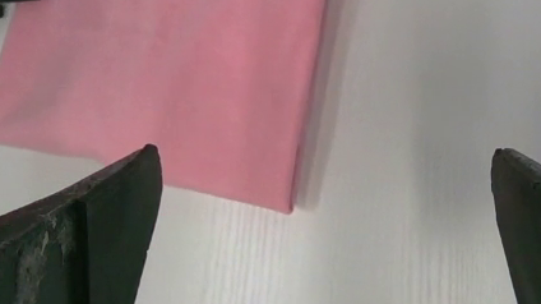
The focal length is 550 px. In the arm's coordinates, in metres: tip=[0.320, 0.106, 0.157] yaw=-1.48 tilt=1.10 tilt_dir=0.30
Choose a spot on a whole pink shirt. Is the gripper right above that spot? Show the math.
Whole pink shirt: at (169, 4)
Going straight down, the gripper lands at: (437, 175)
Offset right in the picture ≈ -0.166 m
Offset up in the picture ≈ 0.107 m
Picture right, in the arm's axes = (cos(yaw), sin(yaw)) = (cos(-1.48), sin(-1.48)) = (0.091, -0.996)
Picture up, in the arm's axes = (-sin(yaw), cos(yaw)) = (0.996, 0.091)
Move = offset right * picture right + offset up * picture up = -0.166 * (0.091, -0.996) + 0.107 * (0.996, 0.091) = (0.091, 0.175) m
Goal = tip + move = (0.320, 0.106) + (0.091, 0.175) = (0.411, 0.281) m
Distance to move = sqrt(0.091^2 + 0.175^2) = 0.197 m
Lined up (within 0.02 m)? 0.197 >= 0.02, so no
